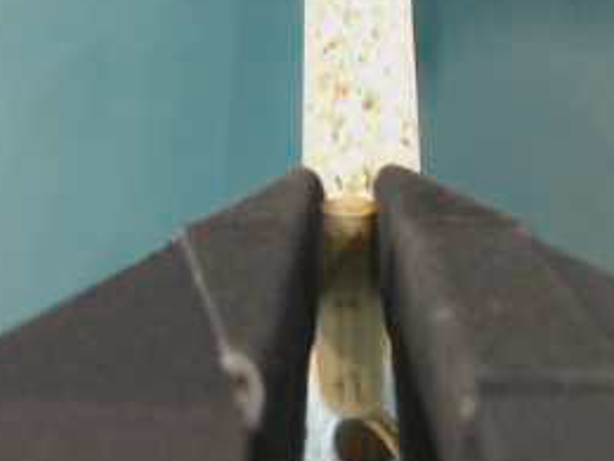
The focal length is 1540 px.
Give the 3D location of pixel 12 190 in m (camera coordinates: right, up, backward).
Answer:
(-0.055, 0.008, -0.288)

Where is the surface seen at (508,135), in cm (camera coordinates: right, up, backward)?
(3.8, 1.8, -28.9)

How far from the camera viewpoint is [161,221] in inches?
11.04

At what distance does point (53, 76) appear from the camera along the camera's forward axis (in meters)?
0.304

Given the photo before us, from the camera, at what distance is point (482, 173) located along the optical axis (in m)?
0.284

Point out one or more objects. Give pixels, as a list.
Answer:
- rod (350,202)

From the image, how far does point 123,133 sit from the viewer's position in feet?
0.965

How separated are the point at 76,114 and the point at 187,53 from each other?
0.025 metres

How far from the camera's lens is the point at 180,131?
0.961ft

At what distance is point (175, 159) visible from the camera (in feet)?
0.947

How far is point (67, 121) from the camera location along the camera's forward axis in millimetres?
297

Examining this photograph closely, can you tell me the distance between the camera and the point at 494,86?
0.979 ft
